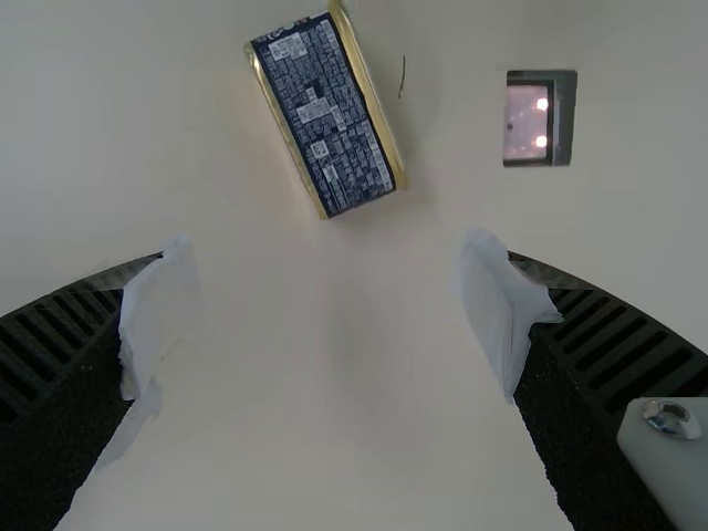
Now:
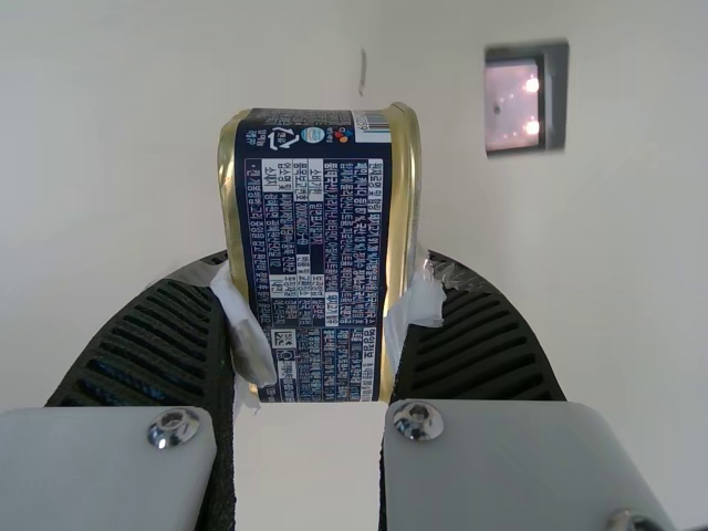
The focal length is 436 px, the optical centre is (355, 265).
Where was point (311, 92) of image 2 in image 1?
hidden
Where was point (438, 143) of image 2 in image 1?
[460, 150]
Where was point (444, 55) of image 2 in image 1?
[469, 74]
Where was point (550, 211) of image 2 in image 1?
[555, 221]
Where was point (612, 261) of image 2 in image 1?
[608, 271]
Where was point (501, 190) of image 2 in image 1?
[513, 198]
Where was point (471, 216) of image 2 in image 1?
[485, 219]
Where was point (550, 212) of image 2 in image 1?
[554, 222]
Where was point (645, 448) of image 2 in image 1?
hidden
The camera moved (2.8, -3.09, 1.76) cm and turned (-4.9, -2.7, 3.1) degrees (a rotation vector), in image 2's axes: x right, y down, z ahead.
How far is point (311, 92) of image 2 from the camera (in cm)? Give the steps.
In image 1: hidden, so can't triangulate
Depth ≈ 23.4 cm
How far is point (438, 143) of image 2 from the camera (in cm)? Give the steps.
In image 1: (460, 150)
Lens distortion: small
With the camera's turn undone = (460, 150) rotated by (4.9, 2.7, -3.1) degrees = (478, 101)
Parallax in y = 101 - 143 = -42 px
Pixels from centre = 101 - 265 = -164 px
Depth = (focal length × move down - pixels from centre × move ahead) / parallax = (436 × (-3.09) - (-164) × 1.76) / (-42) = (-1347.24 - (-288.64)) / (-42) = -1058.6 / (-42) = 25.2 cm
